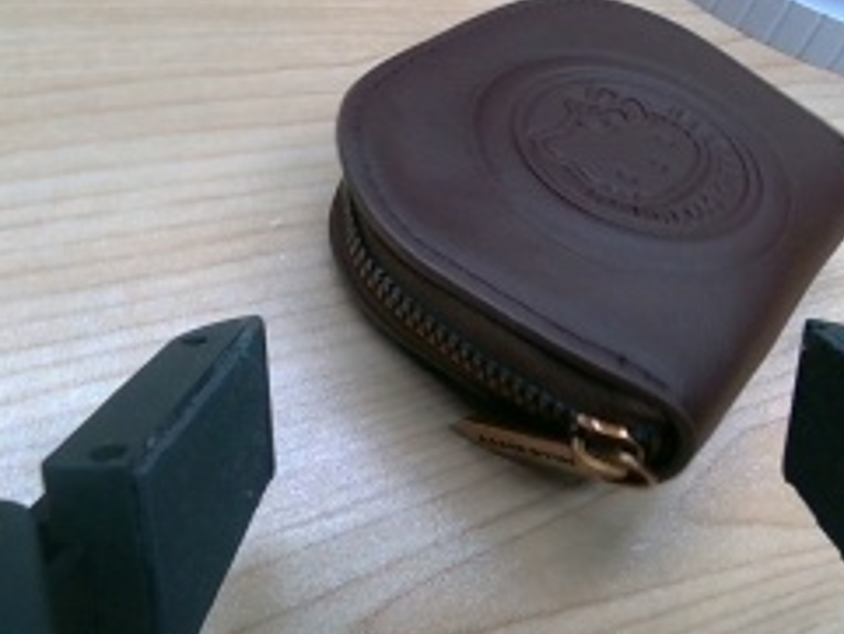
> is the brown zip pouch seen at (x=600, y=204) thinner than 58 millimeters across
A: No
B: Yes
A
> Give me the range from the camera to the brown zip pouch seen at (x=600, y=204).
A: 75 millimeters
B: 132 millimeters
C: 233 millimeters
D: 408 millimeters
B
